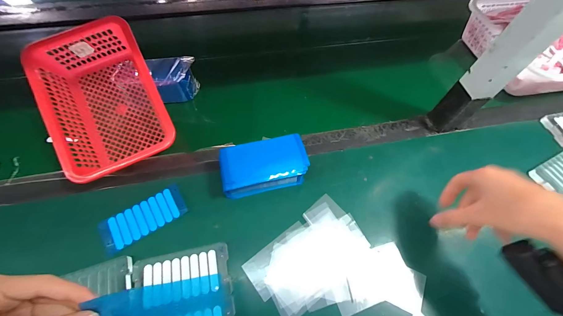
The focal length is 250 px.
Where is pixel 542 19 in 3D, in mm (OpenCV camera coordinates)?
(295, -156, 279)

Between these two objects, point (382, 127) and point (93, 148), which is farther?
point (382, 127)

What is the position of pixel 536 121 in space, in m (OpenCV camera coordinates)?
(0.487, -0.070, 0.472)

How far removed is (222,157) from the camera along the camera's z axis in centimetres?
35.6

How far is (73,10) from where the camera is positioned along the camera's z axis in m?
0.57

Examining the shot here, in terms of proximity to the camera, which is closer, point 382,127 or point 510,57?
point 510,57

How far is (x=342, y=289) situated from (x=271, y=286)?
0.311ft

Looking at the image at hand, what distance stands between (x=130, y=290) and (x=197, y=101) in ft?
1.08

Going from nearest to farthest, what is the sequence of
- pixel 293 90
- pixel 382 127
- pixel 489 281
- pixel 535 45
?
pixel 535 45 → pixel 489 281 → pixel 382 127 → pixel 293 90

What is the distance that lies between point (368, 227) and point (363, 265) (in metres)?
0.06

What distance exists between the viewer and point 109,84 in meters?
0.41

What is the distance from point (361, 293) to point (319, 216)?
4.47 inches

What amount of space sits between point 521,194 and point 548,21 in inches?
7.80

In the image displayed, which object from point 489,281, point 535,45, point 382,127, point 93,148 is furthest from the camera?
point 382,127

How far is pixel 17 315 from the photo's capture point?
21.2cm

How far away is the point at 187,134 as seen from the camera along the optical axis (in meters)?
0.49

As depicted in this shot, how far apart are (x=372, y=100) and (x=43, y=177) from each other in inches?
25.79

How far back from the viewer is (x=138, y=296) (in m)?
0.31

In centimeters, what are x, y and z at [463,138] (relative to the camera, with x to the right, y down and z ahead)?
(33.0, -3.6, 45.0)

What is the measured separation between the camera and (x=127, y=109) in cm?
40.7

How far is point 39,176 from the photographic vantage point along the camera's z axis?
37.2 cm

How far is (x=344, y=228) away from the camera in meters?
0.37
